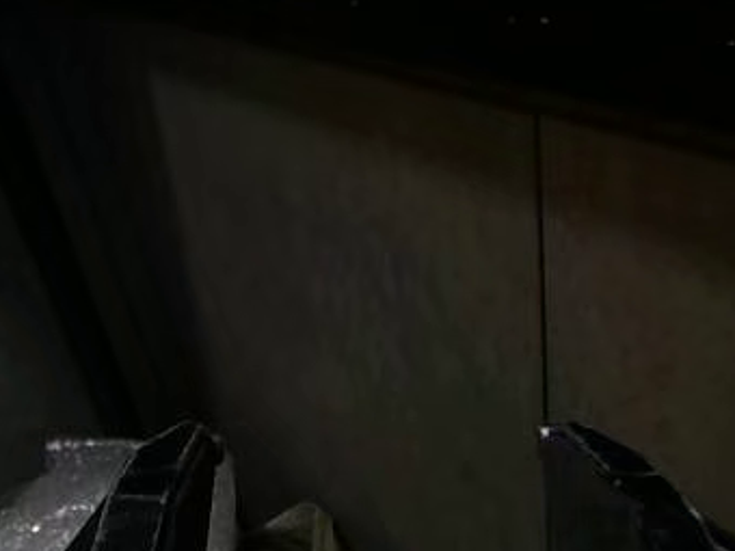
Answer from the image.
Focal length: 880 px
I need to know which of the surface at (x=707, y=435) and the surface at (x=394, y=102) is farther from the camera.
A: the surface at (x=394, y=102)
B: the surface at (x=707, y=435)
A
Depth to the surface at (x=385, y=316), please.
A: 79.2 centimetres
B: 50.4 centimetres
B
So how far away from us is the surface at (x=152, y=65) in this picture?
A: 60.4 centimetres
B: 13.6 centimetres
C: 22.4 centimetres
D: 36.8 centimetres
A
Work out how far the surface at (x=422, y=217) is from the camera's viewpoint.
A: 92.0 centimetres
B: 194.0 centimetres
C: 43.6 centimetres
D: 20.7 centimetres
C
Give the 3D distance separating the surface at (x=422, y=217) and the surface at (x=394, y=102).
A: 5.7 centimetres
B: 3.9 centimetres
A
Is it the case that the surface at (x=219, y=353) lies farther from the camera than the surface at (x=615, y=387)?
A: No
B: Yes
B
